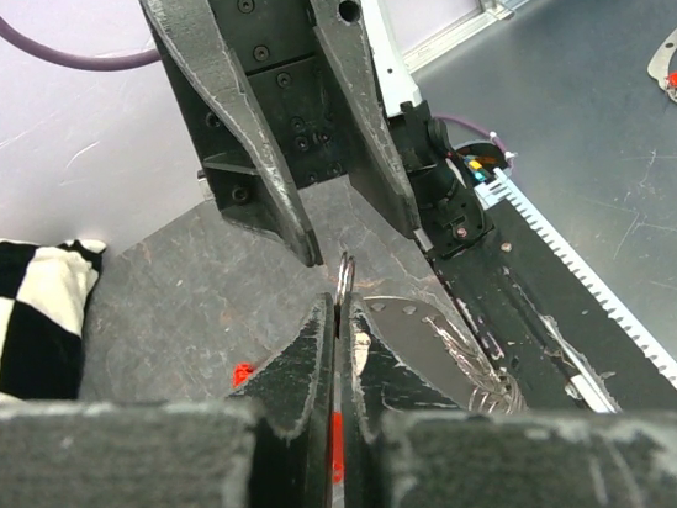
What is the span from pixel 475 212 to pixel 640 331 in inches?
8.40

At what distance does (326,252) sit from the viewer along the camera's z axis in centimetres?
69.3

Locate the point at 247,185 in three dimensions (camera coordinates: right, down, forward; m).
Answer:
(-0.036, -0.027, 0.207)

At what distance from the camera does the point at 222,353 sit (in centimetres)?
67.4

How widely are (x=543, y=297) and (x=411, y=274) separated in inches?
5.89

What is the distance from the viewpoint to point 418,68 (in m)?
0.83

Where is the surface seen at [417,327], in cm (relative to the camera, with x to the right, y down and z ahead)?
(8.4, 7.8, 56.8)

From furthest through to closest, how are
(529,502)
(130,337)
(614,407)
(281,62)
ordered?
(130,337), (614,407), (281,62), (529,502)

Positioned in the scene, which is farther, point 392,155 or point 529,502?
point 392,155

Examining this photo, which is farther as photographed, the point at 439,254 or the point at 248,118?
the point at 439,254

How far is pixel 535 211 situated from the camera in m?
0.58

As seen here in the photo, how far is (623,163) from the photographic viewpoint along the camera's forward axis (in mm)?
569

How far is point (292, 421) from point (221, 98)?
0.405 feet

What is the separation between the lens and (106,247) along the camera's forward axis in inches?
36.65

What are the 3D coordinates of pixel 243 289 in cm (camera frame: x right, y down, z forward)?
(-12.8, 4.7, 72.4)

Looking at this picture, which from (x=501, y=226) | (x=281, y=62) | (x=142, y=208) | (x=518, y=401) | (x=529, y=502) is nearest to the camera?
(x=529, y=502)

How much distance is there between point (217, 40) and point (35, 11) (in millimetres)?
656

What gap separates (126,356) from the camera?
749 mm

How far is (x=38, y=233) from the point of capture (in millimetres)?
883

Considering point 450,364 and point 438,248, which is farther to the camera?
point 438,248

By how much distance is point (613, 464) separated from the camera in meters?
0.03

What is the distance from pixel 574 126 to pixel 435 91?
222 millimetres

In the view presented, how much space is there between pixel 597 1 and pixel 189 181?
68.2 centimetres
